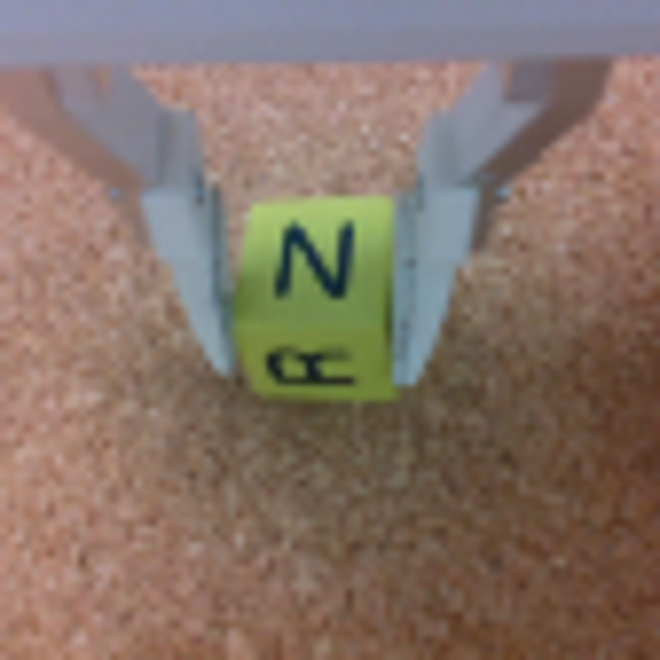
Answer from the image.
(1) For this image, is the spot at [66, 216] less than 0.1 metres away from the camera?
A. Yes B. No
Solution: B
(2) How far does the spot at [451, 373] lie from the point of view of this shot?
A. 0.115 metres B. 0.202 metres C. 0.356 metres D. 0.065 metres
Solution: B
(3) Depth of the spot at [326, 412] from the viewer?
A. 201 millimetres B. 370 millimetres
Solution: A
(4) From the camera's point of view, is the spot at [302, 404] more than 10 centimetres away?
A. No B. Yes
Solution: B
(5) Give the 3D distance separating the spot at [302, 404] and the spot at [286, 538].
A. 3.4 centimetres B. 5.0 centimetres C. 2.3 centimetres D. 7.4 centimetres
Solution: A
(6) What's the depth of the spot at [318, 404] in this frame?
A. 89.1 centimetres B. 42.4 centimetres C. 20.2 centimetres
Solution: C
